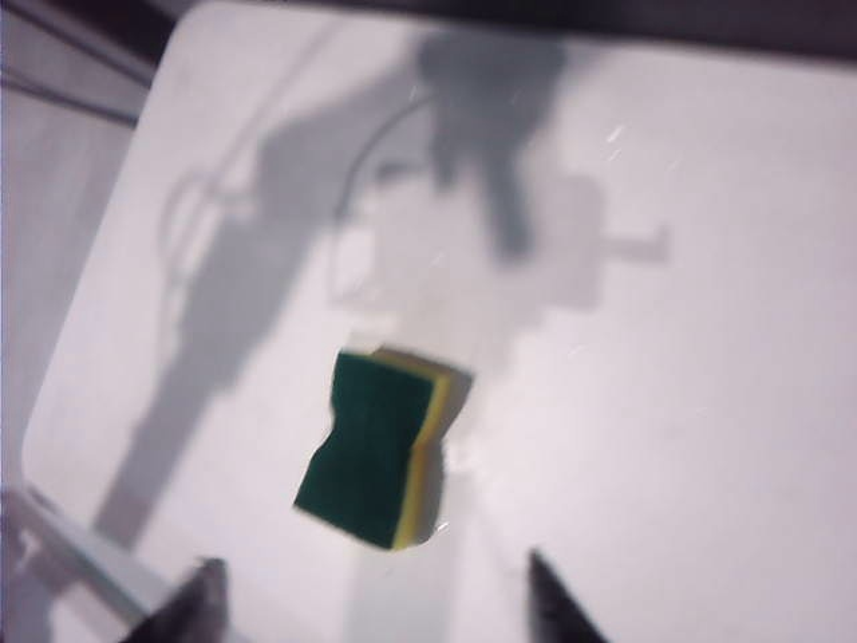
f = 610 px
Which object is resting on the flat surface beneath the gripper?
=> A green and yellow sponge is resting on the flat surface.
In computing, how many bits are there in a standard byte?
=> Eight bits
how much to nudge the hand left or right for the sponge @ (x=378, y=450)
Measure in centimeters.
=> left by 2.8 cm
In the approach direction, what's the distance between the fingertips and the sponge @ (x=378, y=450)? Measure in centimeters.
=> 19.6 cm
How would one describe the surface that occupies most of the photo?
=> It is a smooth, pale, whitish surface with rounded corners.
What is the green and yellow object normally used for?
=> It is normally used for scrubbing and cleaning dishes or other surfaces.
